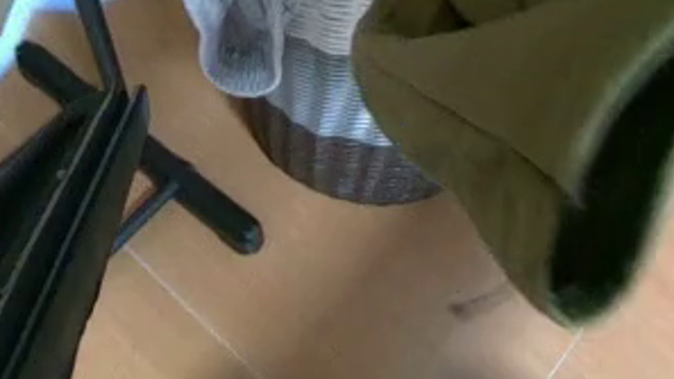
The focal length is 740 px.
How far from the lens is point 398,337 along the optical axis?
0.84 metres

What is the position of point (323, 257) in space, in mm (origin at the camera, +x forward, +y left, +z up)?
(873, 16, -76)

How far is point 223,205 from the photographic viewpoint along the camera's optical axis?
2.823 ft

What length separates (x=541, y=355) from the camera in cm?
84.9

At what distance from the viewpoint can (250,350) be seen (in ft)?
2.70

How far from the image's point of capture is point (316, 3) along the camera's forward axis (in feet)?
1.84

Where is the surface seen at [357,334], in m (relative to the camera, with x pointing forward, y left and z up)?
(0.842, -0.023, -0.159)

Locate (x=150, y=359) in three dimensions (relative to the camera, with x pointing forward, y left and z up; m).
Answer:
(0.809, 0.197, -0.178)

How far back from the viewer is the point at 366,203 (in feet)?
2.96

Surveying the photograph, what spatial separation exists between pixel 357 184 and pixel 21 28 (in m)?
0.47

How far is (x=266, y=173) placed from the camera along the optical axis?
2.977ft

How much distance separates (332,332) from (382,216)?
0.502ft

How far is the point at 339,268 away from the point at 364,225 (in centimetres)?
6.2

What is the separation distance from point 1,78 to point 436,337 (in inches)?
24.30

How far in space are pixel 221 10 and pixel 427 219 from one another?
0.46m

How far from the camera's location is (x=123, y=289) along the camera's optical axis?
0.84 m

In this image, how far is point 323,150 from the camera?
0.80 m
